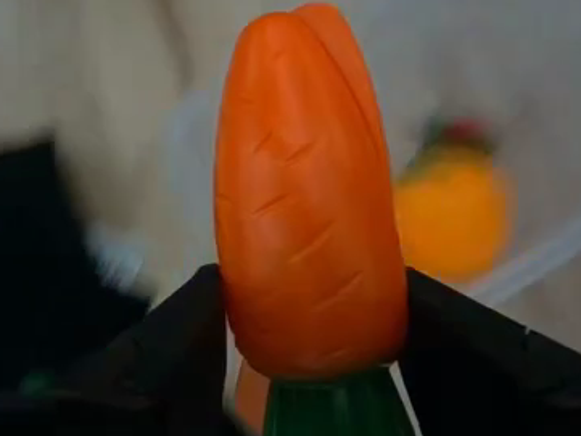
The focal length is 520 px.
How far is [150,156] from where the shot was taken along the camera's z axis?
0.921 feet

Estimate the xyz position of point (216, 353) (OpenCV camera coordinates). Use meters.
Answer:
(-0.012, 0.022, 0.087)

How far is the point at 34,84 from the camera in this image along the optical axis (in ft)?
0.980

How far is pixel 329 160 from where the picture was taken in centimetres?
8.6

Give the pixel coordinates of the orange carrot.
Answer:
(309, 200)

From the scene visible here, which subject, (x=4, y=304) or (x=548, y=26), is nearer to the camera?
(x=4, y=304)

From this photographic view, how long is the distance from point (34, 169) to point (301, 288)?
21.8cm

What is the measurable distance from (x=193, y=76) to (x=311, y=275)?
237 mm

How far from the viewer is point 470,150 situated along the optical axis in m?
0.258

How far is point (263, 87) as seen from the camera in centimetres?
9.0

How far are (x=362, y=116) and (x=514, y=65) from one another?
24.1 centimetres

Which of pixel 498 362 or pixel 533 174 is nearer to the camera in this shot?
pixel 498 362

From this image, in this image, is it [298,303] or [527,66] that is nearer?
[298,303]

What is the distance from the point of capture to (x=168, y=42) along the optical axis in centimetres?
30.5

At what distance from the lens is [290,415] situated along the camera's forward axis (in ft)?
0.303

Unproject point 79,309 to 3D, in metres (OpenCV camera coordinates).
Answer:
(-0.101, 0.044, 0.245)

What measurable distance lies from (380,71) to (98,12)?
17.7cm

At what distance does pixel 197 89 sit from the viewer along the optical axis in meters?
0.294
